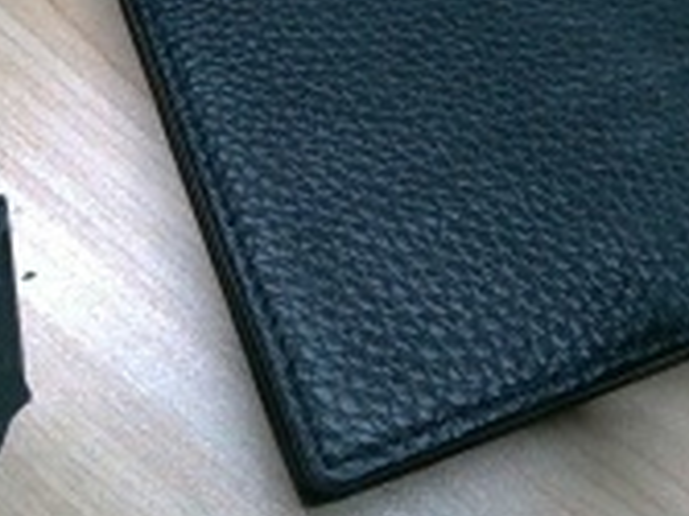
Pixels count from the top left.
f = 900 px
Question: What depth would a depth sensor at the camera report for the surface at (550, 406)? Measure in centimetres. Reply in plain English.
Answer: I'd say 12.2 centimeters.

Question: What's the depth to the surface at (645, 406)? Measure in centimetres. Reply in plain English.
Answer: About 13.0 centimeters from the camera.

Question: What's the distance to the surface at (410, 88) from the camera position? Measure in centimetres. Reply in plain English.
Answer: I'd estimate 13.9 centimeters.

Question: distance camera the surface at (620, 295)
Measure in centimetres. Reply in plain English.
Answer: 12.7 centimeters from the camera.

